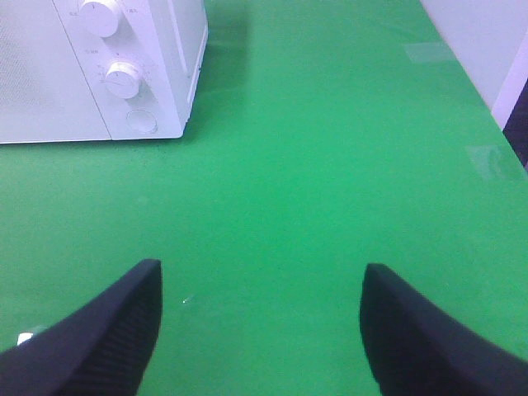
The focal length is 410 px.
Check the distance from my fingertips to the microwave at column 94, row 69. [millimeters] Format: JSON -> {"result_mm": 409}
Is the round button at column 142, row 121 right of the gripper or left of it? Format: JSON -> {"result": "left"}
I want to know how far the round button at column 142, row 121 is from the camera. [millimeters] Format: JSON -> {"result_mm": 500}
